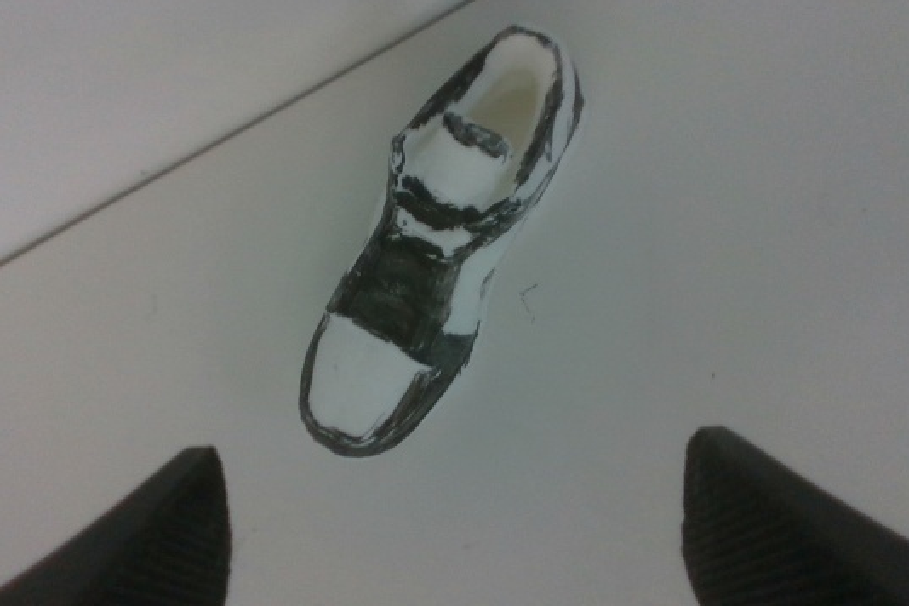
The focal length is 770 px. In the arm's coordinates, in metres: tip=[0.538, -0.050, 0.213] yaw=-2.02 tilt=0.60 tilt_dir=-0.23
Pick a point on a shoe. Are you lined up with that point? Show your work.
Shoe: pixel (480, 143)
Where the gripper would land if it went straight down: (526, 467)
Error right in the image: about -0.004 m
Error up in the image: about 0.103 m
Image right, in the arm's axes = (cos(yaw), sin(yaw)) = (cos(-2.02), sin(-2.02)) = (-0.434, -0.901)
Image up, in the arm's axes = (-sin(yaw), cos(yaw)) = (0.901, -0.434)
Move = error right * image right + error up * image up = -0.004 * (-0.434, -0.901) + 0.103 * (0.901, -0.434) = (0.095, -0.041) m
New position = tip + move = (0.538, -0.050) + (0.095, -0.041) = (0.633, -0.091) m
Distance to move = sqrt(0.095^2 + (-0.041)^2) = 0.103 m
Lined up (within 0.02 m)? 0.103 >= 0.02, so no
